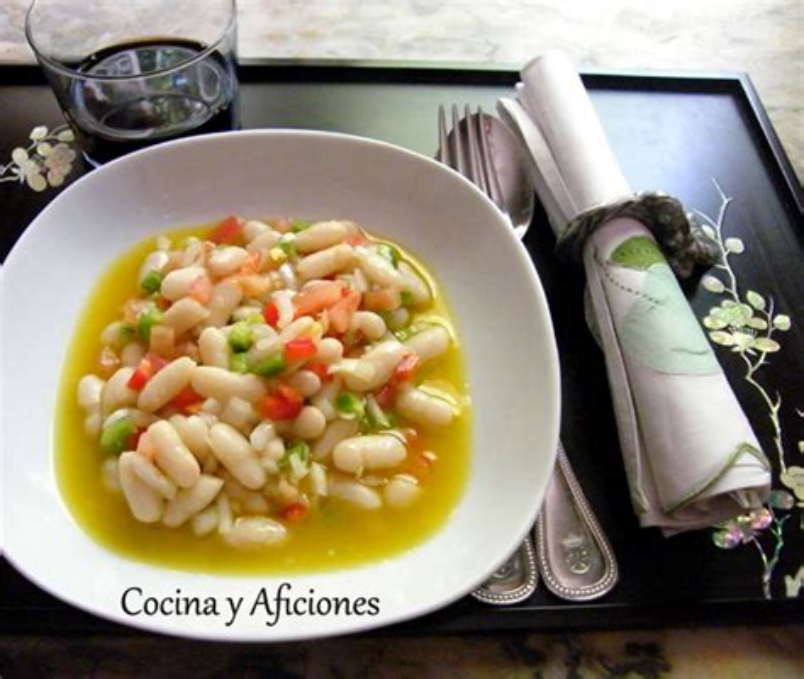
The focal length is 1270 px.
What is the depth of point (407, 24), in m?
0.627
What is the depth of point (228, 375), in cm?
42.7
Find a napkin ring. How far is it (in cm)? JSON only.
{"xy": [657, 223], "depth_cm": 48.2}
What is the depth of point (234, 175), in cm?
49.8
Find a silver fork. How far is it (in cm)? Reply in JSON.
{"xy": [489, 184], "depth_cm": 51.0}
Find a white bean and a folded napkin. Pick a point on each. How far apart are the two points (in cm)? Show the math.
White bean: at (368, 454), depth ≈ 43.0 cm
Folded napkin: at (638, 311), depth ≈ 45.6 cm
Difference in the image plane ≈ 10.8 cm
Depth difference = 45.6 − 43.0 = 2.6 cm
Total distance = √(difference in the image plane² + depth difference²) = √(10.8² + 2.6²) = 11.1 cm
